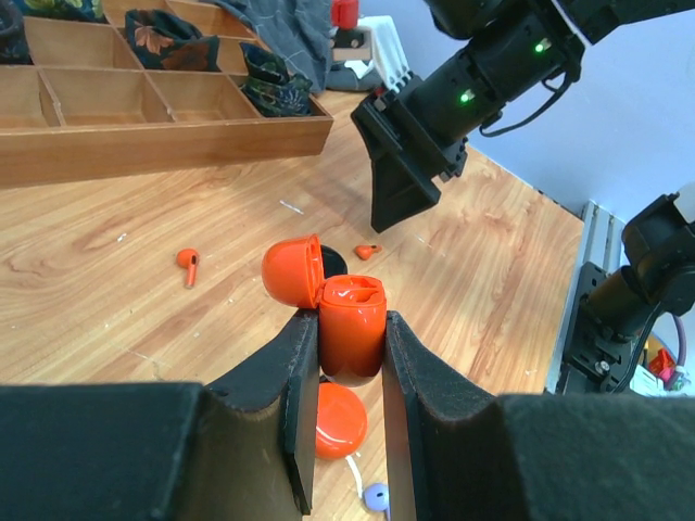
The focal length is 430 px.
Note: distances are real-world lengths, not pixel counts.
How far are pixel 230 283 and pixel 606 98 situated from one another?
63.4 cm

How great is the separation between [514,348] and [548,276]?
0.15 metres

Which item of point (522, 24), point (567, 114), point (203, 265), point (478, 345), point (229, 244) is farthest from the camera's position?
point (567, 114)

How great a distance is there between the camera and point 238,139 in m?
0.41

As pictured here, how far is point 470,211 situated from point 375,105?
10.37 inches

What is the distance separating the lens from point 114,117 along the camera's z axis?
16.04 inches

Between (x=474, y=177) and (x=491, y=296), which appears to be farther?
(x=474, y=177)

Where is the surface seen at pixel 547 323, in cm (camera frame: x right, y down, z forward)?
(20.8, 6.4, 45.3)

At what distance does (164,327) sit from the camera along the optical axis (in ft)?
0.96

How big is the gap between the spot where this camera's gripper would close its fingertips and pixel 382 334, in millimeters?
26

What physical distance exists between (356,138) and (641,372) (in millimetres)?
434

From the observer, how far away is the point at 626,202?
2.300 ft

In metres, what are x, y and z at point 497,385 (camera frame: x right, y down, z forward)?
(0.125, 0.106, 0.368)

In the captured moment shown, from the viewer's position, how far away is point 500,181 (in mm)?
640

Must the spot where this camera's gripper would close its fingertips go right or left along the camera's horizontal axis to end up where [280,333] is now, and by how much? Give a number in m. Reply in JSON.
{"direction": "left", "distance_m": 0.019}

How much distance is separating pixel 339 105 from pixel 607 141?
43.2cm

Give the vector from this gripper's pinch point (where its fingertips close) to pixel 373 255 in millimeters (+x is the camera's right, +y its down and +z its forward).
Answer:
(19, -27, 271)

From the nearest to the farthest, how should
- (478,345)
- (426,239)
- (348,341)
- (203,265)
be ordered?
1. (348,341)
2. (203,265)
3. (478,345)
4. (426,239)

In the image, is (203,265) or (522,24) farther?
(203,265)

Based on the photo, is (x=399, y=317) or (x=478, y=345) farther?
(x=478, y=345)

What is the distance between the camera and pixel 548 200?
663 millimetres

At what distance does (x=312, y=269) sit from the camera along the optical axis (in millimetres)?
124

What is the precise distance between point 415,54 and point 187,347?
662 mm

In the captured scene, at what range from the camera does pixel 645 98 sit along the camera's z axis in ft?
2.04

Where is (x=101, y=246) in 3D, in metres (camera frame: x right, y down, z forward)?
(-0.189, -0.013, 0.314)

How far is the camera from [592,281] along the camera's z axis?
1.750 ft

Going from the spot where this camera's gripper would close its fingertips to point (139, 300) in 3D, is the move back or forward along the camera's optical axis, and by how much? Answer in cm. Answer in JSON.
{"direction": "forward", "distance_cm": 14.8}
